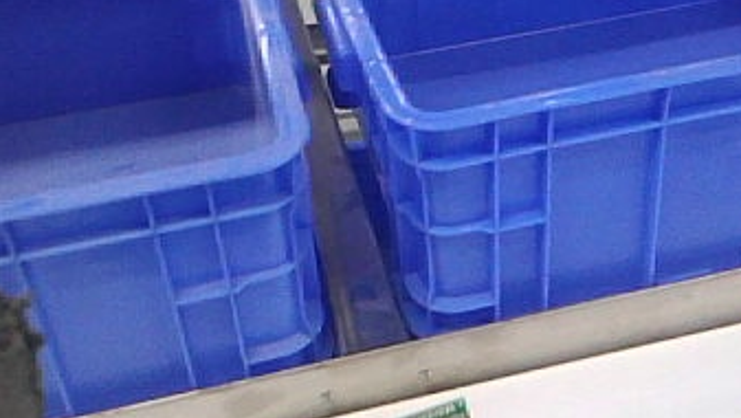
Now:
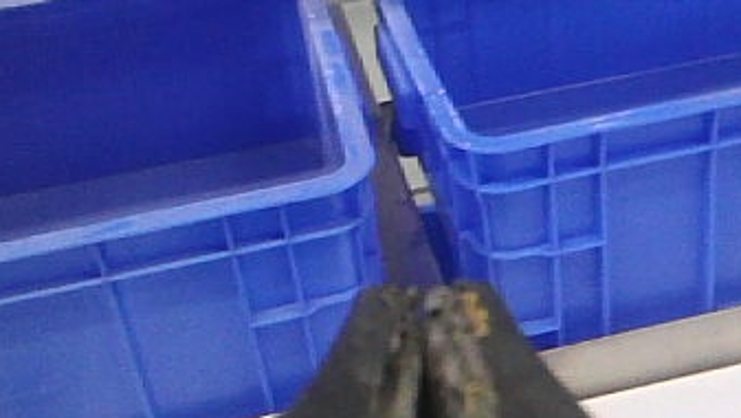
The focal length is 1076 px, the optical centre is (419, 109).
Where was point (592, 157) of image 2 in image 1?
[539, 133]
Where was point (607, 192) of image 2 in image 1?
[553, 169]
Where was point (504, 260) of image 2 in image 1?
[443, 236]
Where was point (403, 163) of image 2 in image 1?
[338, 116]
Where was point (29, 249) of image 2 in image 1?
out of view
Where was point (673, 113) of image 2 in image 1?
[625, 89]
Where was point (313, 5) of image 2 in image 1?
out of view
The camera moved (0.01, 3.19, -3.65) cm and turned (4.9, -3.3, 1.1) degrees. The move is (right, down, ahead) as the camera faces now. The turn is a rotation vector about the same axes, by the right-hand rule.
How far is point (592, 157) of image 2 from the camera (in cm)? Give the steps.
In image 1: (539, 133)
Lens distortion: small
With the camera's turn undone = (539, 133) rotated by (-4.9, 3.3, -1.1) degrees = (604, 223)
Disparity in y = 223 − 157 = 66 px
Pixels from centre = 223 − 109 = 114 px
Depth = (focal length × move down − pixels from centre × move ahead) / disparity = (1076 × 3.19 − 114 × (-3.65)) / 66 = (3432.44 − (-416.1)) / 66 = 3848.54 / 66 = 58.3 cm
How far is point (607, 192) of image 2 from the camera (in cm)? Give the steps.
In image 1: (553, 169)
Lens distortion: small
With the camera's turn undone = (553, 169) rotated by (-4.9, 3.3, -1.1) degrees = (620, 260)
Disparity in y = 260 − 192 = 68 px
Pixels from centre = 260 − 109 = 151 px
Depth = (focal length × move down − pixels from centre × move ahead) / disparity = (1076 × 3.19 − 151 × (-3.65)) / 68 = (3432.44 − (-551.15)) / 68 = 3983.59 / 68 = 58.6 cm
